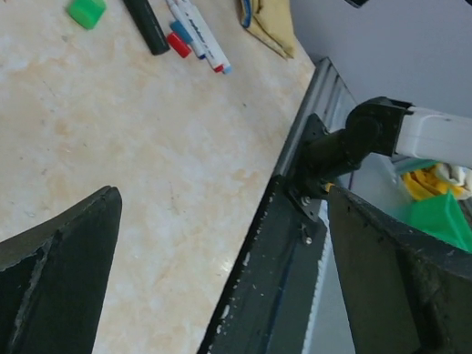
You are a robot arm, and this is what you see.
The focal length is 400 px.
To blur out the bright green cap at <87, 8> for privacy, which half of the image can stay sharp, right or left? right
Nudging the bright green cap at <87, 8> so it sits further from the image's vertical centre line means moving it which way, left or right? left
